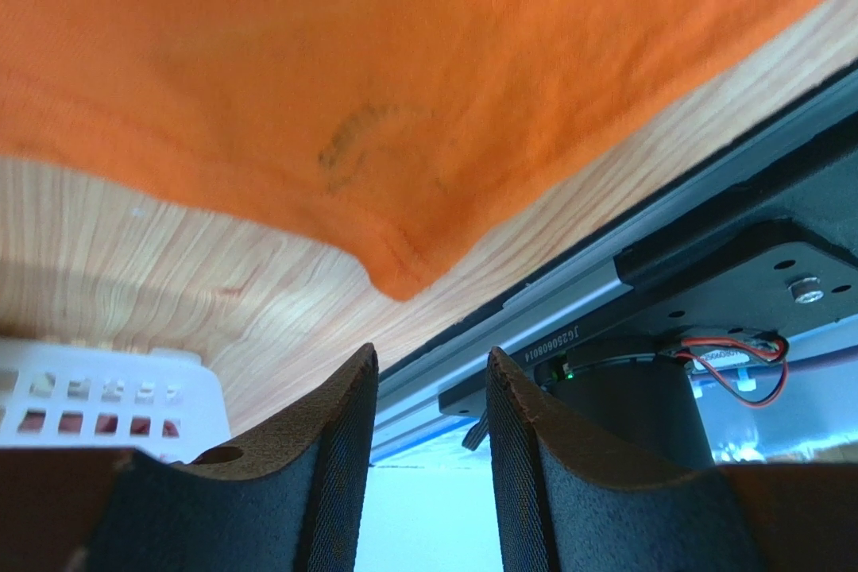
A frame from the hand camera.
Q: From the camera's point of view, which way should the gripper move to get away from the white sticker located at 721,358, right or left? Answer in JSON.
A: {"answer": "left"}
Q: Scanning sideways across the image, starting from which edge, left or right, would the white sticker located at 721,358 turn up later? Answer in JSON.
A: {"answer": "left"}
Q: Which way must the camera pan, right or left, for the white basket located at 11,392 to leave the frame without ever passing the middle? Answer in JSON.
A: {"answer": "right"}
